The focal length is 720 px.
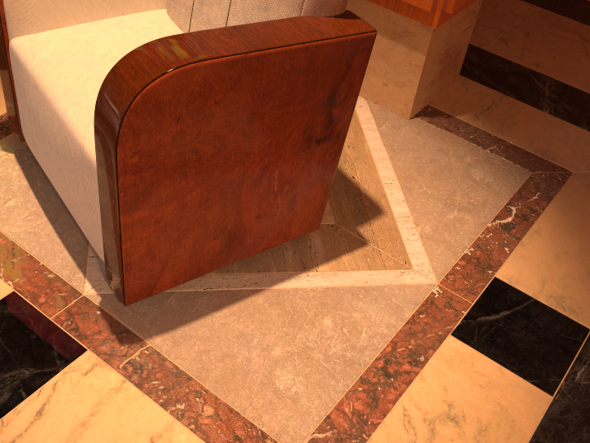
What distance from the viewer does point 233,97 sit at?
1.32 meters

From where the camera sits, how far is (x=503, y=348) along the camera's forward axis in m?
1.61

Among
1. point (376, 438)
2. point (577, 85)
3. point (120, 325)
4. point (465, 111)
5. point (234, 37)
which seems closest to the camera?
point (234, 37)

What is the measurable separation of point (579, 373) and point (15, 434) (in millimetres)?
1165

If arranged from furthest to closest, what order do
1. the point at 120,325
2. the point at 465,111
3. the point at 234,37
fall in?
the point at 465,111
the point at 120,325
the point at 234,37

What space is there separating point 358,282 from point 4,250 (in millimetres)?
827

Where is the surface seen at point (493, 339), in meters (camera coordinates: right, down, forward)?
(0.44, 0.26, 1.63)

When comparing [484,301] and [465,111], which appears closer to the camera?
[484,301]

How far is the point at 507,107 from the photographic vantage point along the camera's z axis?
2.35 m

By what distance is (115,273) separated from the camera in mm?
1486

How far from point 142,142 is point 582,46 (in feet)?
6.76

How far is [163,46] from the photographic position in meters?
1.24

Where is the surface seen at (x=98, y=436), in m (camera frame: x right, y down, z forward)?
(-0.37, 0.40, 1.34)

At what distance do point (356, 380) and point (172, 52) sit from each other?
29.9 inches

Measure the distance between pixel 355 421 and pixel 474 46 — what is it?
1671mm

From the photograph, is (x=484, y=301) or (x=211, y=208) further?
(x=484, y=301)

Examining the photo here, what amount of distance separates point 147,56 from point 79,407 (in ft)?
2.23

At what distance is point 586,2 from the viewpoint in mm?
3020

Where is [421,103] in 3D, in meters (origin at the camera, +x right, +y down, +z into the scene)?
(0.39, -0.37, 2.25)

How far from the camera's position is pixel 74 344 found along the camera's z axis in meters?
1.48

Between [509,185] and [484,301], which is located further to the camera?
[509,185]

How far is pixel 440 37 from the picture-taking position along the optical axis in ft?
6.92

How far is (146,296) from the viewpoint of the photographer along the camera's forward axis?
60.4 inches
